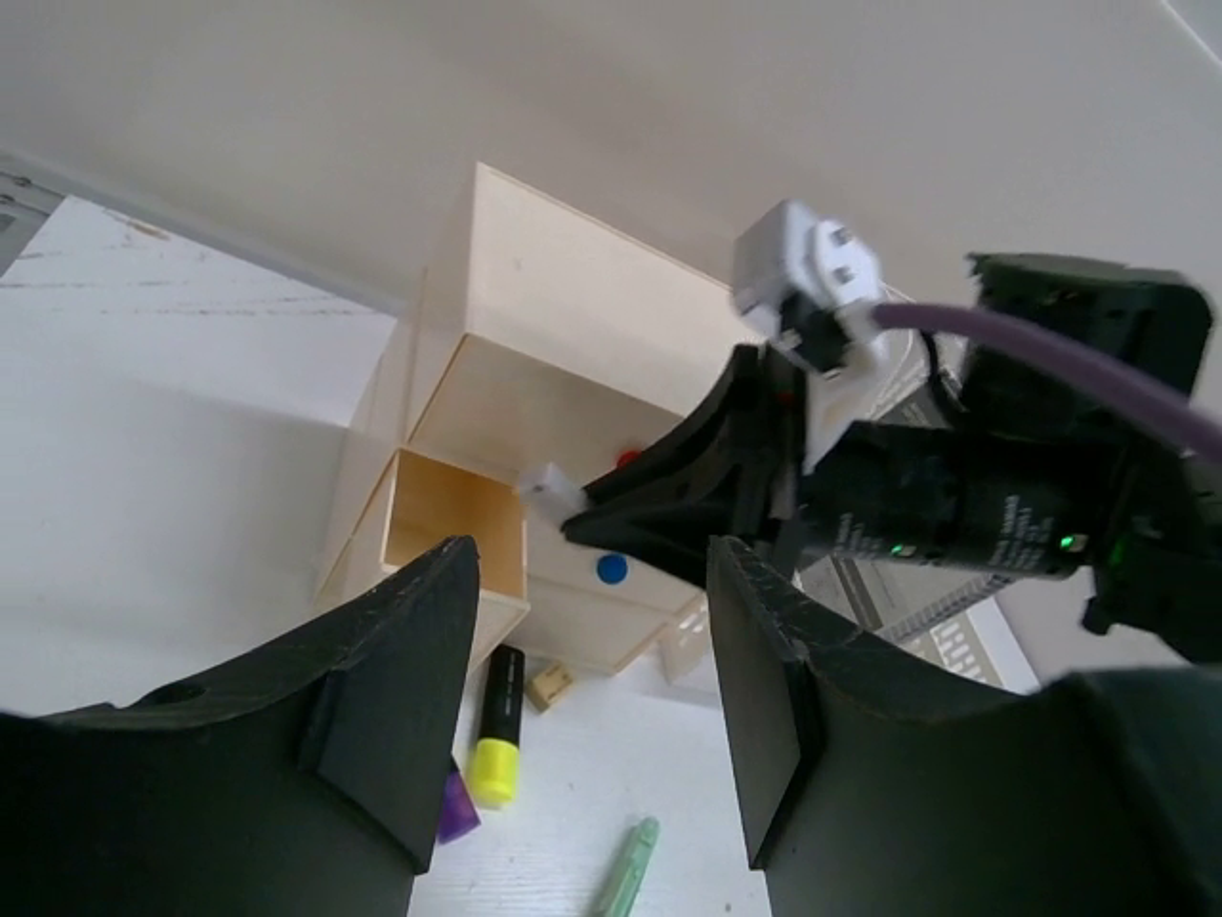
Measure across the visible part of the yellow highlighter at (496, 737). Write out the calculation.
Physical span ≈ 10.5 cm
Opposite edges: (490, 807), (505, 646)
Span in pixels = √((505 - 490)² + (807 - 646)²) = 162 px
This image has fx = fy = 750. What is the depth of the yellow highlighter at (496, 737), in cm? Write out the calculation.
Distance from the camera = focal length × physical span / span in pixels = 750 × 10.5 / 162 = 48.6 cm
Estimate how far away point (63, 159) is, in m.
0.592
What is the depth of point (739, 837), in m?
0.528
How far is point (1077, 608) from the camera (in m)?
0.905
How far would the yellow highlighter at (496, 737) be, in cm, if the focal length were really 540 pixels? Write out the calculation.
Distance from the camera = focal length × physical span / span in pixels = 540 × 10.5 / 162 = 35.0 cm
